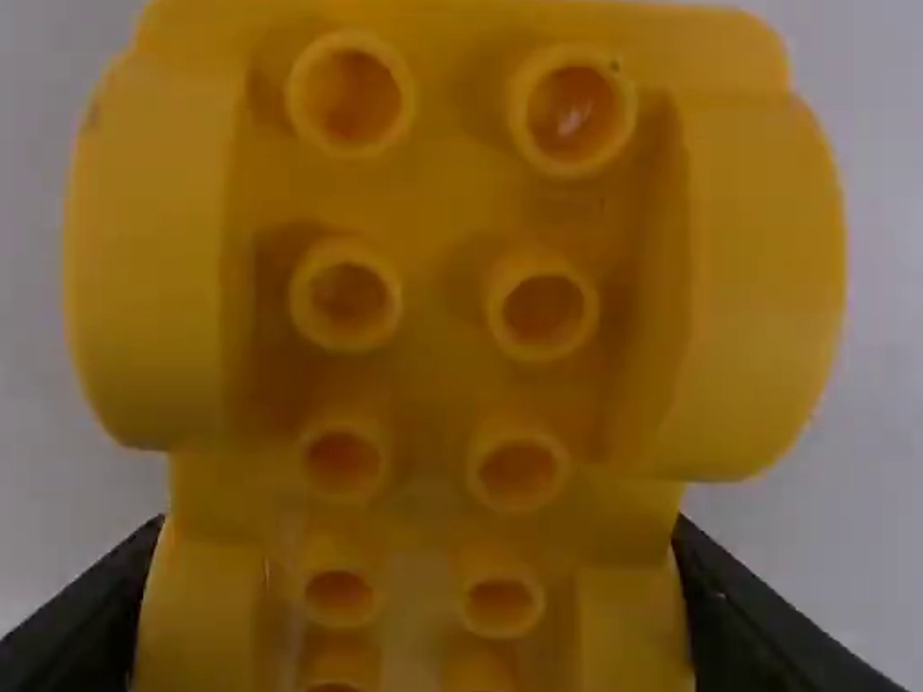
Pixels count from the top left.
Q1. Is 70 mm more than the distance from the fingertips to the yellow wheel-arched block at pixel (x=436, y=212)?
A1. yes

